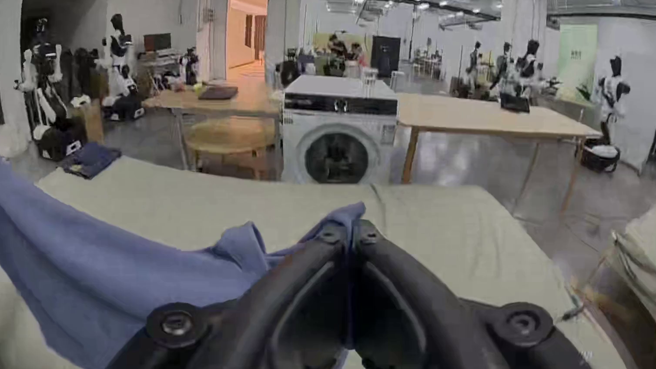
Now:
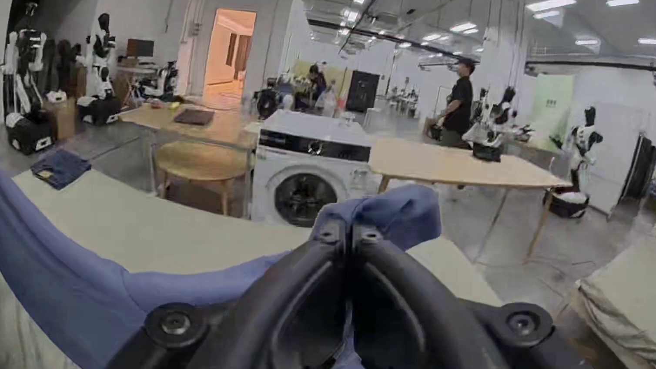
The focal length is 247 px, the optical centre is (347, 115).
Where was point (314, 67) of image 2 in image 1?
[333, 36]
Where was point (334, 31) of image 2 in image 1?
[350, 0]
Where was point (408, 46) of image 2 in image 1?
[427, 7]
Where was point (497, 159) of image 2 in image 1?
[526, 110]
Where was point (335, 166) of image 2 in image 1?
[363, 122]
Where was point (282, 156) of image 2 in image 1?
[310, 118]
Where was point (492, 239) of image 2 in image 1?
[526, 194]
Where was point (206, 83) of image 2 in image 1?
[228, 67]
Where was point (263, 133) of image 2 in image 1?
[288, 97]
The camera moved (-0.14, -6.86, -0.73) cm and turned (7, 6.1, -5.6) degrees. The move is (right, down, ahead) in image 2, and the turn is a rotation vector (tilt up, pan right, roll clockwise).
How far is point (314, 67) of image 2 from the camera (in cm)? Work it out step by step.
Same point in image 1: (333, 36)
Lens distortion: small
Corrected for the turn = (333, 36) rotated by (-7, -6.1, 5.6) degrees = (313, 65)
Disparity in y = 65 − 67 = -2 px, too small to triangulate
Depth by eye ≈ 700.2 cm
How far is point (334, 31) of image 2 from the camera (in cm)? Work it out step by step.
Same point in image 1: (350, 0)
Lens distortion: too large to triangulate
Depth by eye ≈ 833.7 cm
